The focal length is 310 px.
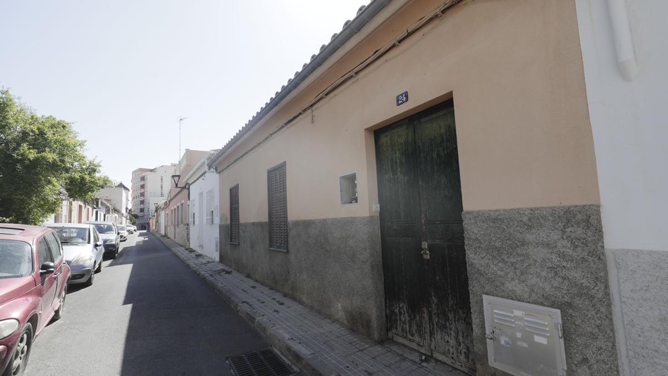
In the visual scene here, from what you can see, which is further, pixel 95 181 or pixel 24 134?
pixel 95 181

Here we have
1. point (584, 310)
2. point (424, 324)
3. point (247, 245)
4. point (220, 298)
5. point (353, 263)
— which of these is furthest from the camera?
point (247, 245)

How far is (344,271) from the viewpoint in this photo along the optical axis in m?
4.44

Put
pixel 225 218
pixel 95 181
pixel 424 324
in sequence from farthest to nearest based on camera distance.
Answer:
1. pixel 95 181
2. pixel 225 218
3. pixel 424 324

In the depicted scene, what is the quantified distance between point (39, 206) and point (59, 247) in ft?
19.0

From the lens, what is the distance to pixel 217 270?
9672 mm

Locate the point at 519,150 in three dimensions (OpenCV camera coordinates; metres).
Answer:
(1.47, -0.30, 2.45)

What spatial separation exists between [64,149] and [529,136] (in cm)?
1265

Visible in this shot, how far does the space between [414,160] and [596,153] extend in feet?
5.78

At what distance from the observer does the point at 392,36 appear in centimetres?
377

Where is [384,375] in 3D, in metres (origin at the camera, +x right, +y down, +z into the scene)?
(0.51, 1.89, 3.11)

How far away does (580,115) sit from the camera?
82.7 inches

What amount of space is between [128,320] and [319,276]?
341 centimetres

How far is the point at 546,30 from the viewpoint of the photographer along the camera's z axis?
2295 millimetres

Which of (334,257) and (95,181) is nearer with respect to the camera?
(334,257)

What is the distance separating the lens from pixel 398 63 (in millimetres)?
3660

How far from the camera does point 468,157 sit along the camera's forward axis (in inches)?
111

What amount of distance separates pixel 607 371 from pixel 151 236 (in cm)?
4043

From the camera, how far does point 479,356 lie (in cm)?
272

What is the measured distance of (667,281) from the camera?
1748mm

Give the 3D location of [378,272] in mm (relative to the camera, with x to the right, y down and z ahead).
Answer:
(573, 1088, 3988)

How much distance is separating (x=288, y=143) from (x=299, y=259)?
2307 mm

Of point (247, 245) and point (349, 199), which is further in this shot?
point (247, 245)
